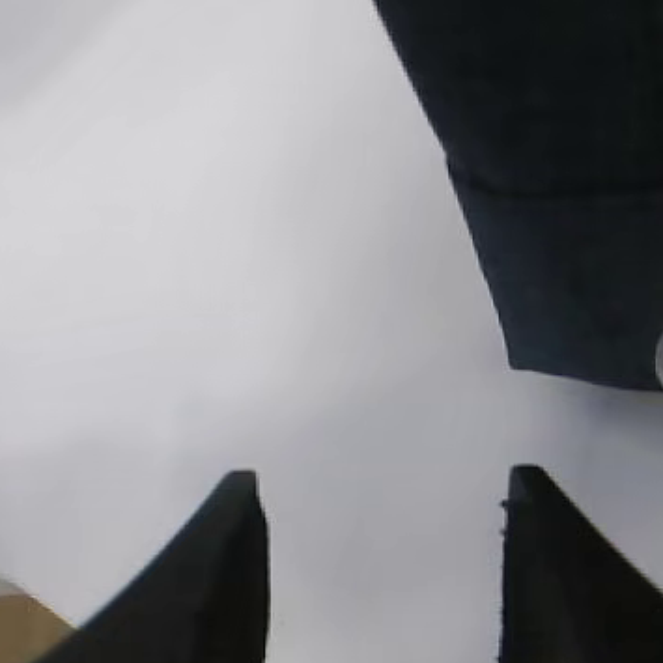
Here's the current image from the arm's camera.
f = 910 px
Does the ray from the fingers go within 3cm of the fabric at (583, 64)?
No.

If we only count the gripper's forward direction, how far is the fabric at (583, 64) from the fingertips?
22mm.

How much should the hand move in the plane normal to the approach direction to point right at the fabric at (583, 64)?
Right: 27mm, up: 57mm.

